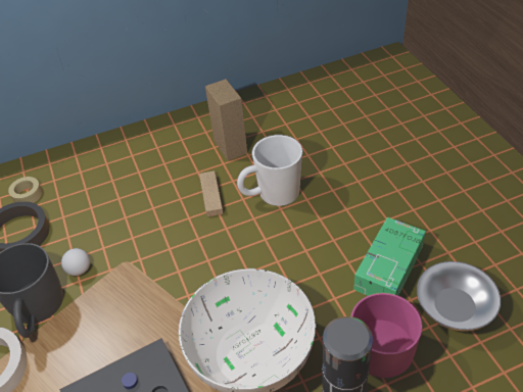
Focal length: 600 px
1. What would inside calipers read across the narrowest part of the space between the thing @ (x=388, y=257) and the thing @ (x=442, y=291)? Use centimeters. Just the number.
2
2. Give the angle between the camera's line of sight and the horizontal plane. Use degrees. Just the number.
47
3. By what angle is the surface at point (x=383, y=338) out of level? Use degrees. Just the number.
0
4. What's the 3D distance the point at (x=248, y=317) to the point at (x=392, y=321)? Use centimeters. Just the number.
19
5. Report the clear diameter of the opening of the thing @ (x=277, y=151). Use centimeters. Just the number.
7
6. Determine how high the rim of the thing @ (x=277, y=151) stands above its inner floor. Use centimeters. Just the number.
8
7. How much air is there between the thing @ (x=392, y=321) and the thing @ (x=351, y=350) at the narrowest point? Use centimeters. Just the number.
1
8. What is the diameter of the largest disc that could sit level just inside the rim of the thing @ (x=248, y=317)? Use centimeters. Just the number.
16
